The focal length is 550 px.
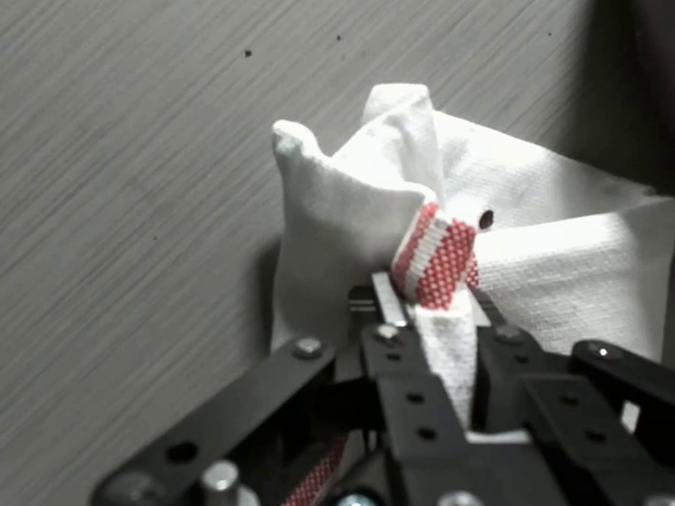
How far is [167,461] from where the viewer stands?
0.086 metres

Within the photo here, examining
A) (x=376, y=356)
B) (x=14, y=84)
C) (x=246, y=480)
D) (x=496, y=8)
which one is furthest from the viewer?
(x=496, y=8)

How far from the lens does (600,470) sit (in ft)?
0.270

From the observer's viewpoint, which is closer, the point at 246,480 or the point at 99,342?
the point at 246,480

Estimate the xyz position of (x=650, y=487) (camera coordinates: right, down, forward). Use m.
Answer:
(0.043, 0.032, 0.078)

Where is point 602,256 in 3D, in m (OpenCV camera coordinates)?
(0.082, 0.001, 0.175)

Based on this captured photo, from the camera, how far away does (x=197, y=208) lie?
0.617 ft

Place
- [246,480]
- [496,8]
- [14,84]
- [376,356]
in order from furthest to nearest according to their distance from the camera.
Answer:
[496,8], [14,84], [376,356], [246,480]

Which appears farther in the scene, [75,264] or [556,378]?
[75,264]

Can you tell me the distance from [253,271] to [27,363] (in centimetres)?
8.3

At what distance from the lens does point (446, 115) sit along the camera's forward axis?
0.188 m

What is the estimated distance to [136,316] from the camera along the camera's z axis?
0.189 m

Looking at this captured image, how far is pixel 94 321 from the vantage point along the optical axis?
7.34 inches

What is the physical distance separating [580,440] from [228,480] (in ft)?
0.185

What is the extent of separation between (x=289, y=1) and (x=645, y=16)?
0.110 m

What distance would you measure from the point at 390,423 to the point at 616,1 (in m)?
0.190

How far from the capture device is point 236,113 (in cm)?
18.7

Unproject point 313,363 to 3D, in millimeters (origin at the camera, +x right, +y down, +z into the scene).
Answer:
(-5, 23, 114)

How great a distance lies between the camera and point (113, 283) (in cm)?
18.6

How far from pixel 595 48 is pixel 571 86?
16mm

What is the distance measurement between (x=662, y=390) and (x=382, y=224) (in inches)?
3.01

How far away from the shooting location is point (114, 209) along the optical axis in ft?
0.602
